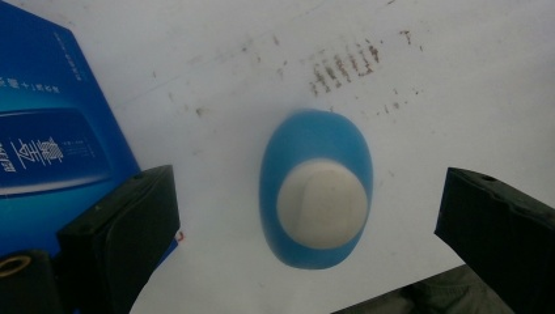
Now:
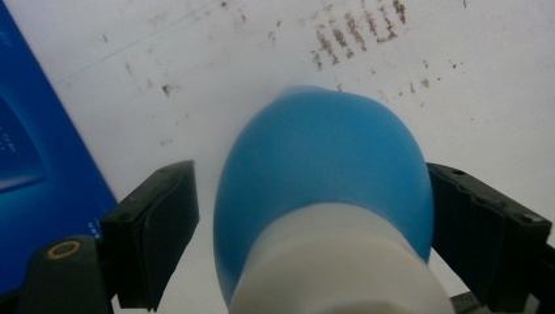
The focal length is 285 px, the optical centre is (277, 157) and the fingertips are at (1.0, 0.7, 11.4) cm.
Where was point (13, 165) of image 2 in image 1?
[88, 167]
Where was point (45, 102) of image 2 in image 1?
[107, 122]
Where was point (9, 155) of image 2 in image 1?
[89, 159]
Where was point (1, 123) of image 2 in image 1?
[86, 137]
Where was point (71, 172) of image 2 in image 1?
[125, 175]
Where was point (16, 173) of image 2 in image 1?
[90, 173]
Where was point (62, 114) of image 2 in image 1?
[118, 131]
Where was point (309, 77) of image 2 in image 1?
[308, 102]
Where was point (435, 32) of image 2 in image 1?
[401, 68]
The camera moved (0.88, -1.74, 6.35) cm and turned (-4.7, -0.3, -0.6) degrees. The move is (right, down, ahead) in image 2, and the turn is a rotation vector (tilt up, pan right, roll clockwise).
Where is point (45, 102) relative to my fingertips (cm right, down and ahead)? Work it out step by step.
In image 1: (107, 122)
Lens distortion: small
Corrected for the turn = (107, 122) rotated by (4.7, 0.3, 0.6) degrees = (107, 96)
Shift in x = 107 - 45 = 62 px
Pixels from centre = 107 - 277 = -170 px
Depth = (focal length × move right - pixels from centre × move ahead) / shift = (285 × 0.88 - (-170) × 6.35) / 62 = (250.8 - (-1079.5)) / 62 = 1330.3 / 62 = 21.5 cm
Right of the camera ≈ -17.8 cm
Down from the camera ≈ -4.2 cm
From the fingertips = (right, down, depth) - fingertips = (-17.8, -4.2, 21.5) - (1.0, 0.7, 11.4) = (-18.8, -4.9, 10.1) cm
If I closed now, would that point be between the fingertips? no
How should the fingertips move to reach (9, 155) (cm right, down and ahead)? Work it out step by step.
In image 1: (89, 159)
Lens distortion: small
Corrected for the turn = (89, 159) rotated by (4.7, 0.3, 0.6) degrees = (91, 134)
Shift in x = 91 - 9 = 82 px
Pixels from centre = 91 - 277 = -186 px
Depth = (focal length × move right - pixels from centre × move ahead) / shift = (285 × 0.88 - (-186) × 6.35) / 82 = (250.8 - (-1181.1)) / 82 = 1431.9 / 82 = 17.5 cm
Right of the camera = (x - centre x) × depth / focal length = (9 - 277) × 17.5 / 285 = -16.5 cm
Down from the camera = (y - centre y) × depth / focal length = (155 - 157) × 17.5 / 285 = -0.1 cm
From the fingertips = (right, down, depth) - fingertips = (-16.5, -0.1, 17.5) - (1.0, 0.7, 11.4) = (-17.5, -0.8, 6.1) cm
If I closed now, would that point be between the fingertips? no
